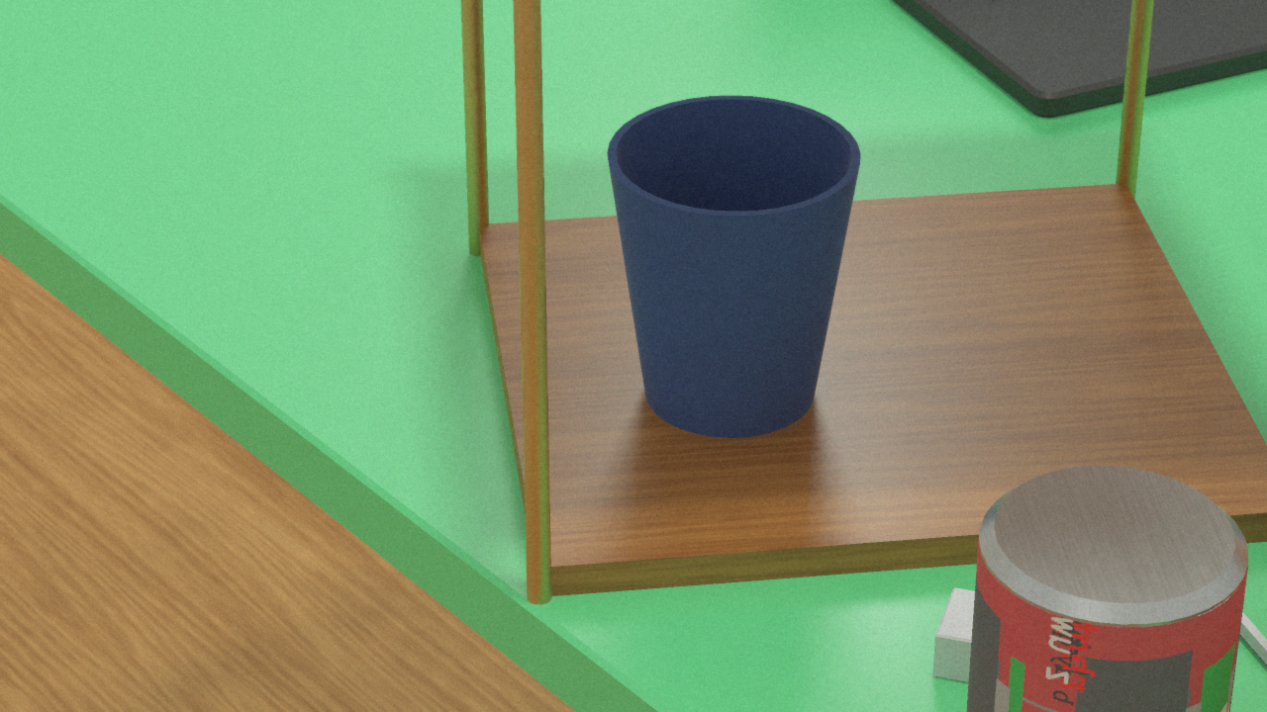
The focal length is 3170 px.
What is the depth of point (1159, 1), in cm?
138.4
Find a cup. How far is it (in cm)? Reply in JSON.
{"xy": [728, 270], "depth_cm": 104.4}
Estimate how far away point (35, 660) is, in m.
2.26
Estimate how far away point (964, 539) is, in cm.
104.3
